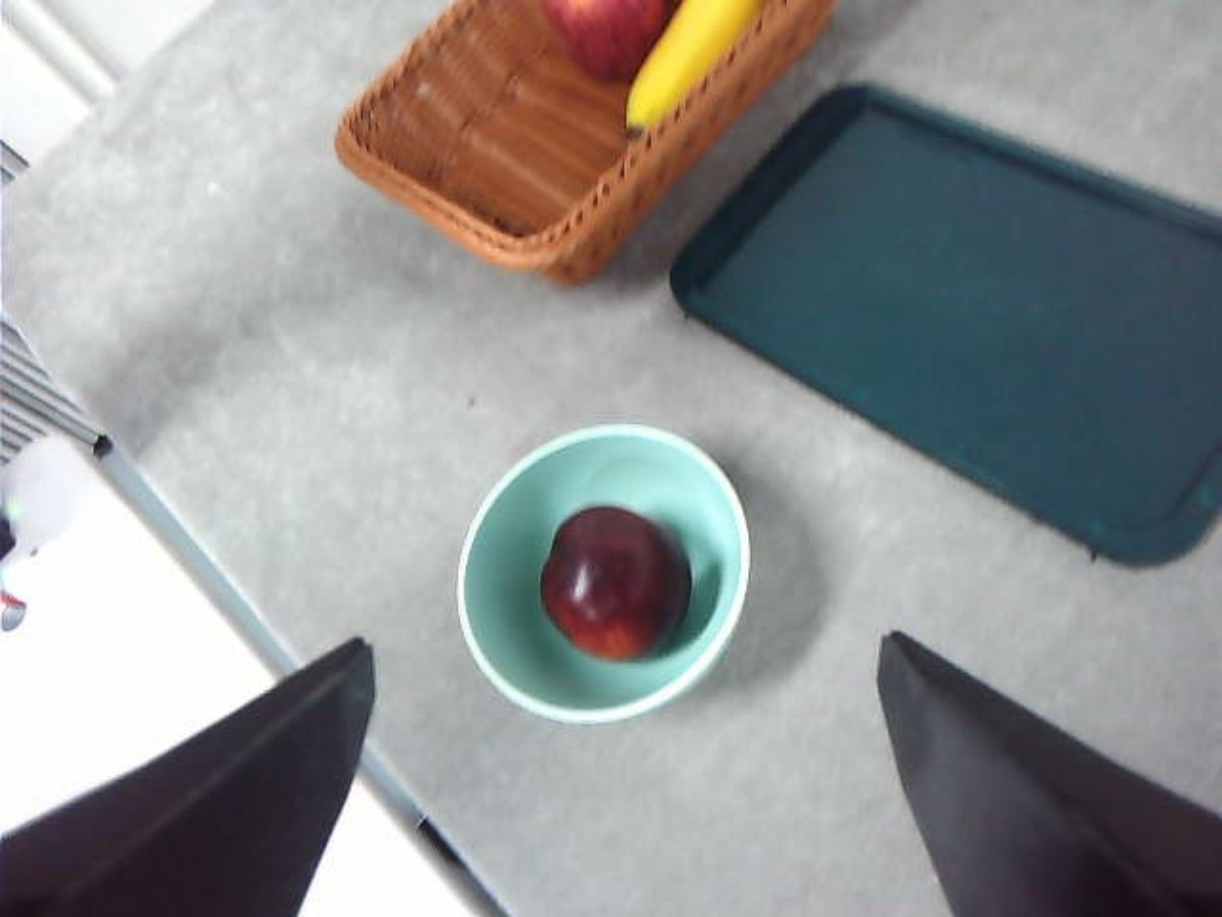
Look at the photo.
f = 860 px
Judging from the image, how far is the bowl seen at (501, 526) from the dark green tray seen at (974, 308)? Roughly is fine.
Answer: My estimate is 24cm.
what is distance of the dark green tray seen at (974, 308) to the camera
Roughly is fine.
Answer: 40cm or so.
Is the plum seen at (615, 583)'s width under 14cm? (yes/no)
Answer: Yes.
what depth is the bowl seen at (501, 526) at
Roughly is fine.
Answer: Maybe 38cm.
